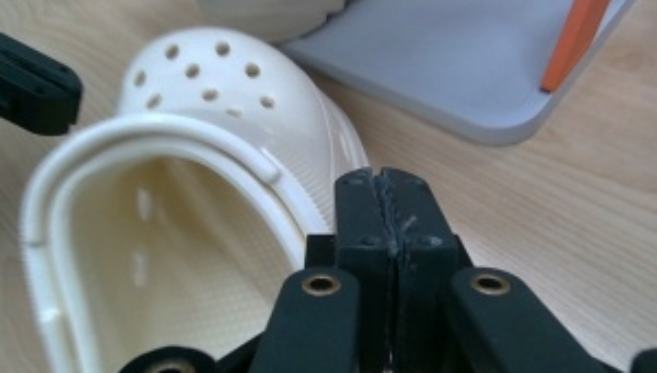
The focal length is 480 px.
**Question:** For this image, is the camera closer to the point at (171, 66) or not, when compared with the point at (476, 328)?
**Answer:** Nope

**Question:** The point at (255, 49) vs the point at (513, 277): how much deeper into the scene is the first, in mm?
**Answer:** Compared with the point at (513, 277), the point at (255, 49) is farther from the lens by 135 mm.

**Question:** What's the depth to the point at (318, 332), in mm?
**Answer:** The depth at the point at (318, 332) is 61 mm.

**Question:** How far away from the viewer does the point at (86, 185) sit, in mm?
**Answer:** The camera is separated from the point at (86, 185) by 140 mm.

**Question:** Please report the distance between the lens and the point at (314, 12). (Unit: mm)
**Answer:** Relative to the camera, the point at (314, 12) sits at a depth of 277 mm.

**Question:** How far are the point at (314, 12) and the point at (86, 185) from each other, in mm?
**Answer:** The estimated distance from the point at (86, 185) to the point at (314, 12) is 182 mm.

